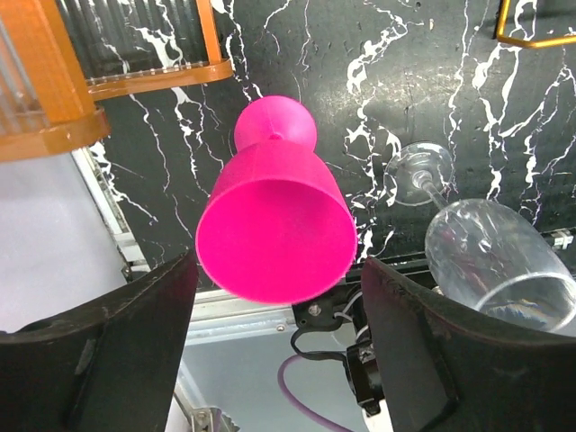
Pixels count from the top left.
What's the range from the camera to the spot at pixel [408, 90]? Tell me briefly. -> Looking through the camera, the spot at pixel [408, 90] is about 30.2cm away.
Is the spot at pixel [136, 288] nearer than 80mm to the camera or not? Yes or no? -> No
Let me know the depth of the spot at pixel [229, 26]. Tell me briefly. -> Seen from the camera, the spot at pixel [229, 26] lies at a depth of 27.3cm.
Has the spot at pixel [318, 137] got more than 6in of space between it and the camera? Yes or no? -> Yes
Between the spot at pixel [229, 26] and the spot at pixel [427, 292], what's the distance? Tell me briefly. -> As the crow flies, the spot at pixel [229, 26] to the spot at pixel [427, 292] is 25.5cm.
